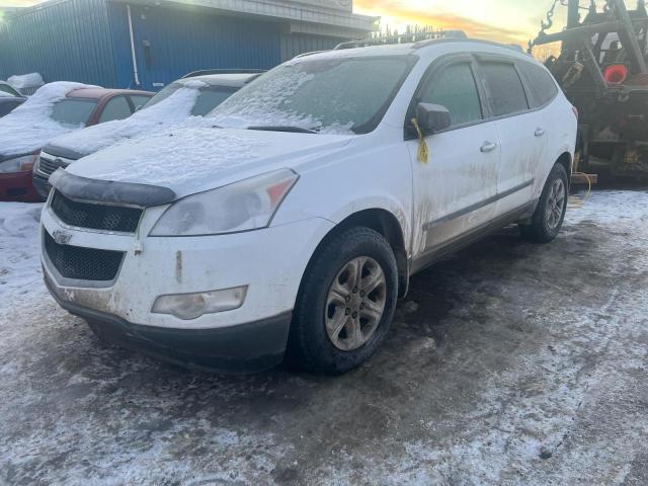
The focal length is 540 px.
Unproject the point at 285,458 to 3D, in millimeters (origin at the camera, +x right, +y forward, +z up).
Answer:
(-167, 2303, -922)

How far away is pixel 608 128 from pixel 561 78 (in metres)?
1.14

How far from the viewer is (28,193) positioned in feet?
20.7

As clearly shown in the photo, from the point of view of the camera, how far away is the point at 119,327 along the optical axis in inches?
96.7

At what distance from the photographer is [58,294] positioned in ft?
8.83

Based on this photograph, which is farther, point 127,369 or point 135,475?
point 127,369

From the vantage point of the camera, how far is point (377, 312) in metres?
3.03

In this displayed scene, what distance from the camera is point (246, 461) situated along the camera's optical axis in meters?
2.29

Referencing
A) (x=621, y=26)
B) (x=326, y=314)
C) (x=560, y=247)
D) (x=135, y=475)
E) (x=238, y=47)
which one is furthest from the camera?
(x=238, y=47)

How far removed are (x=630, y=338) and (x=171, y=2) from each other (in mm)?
14502

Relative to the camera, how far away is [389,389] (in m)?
2.80

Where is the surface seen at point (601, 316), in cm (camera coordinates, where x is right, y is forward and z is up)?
(187, 361, -49)

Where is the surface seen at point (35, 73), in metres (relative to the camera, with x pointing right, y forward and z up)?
(-9.35, 17.44, 5.50)

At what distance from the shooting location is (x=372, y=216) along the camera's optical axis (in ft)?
9.97

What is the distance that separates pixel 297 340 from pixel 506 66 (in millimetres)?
3069

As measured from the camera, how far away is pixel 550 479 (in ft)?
7.07

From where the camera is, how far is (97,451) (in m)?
2.36

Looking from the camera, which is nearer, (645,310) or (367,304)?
(367,304)

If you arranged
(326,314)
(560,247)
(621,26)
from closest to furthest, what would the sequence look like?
(326,314) → (560,247) → (621,26)

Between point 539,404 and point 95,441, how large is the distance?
82.8 inches

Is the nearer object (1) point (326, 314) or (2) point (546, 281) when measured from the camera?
(1) point (326, 314)

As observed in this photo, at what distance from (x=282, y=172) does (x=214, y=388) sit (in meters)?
1.21

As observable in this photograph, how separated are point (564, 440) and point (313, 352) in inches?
47.6
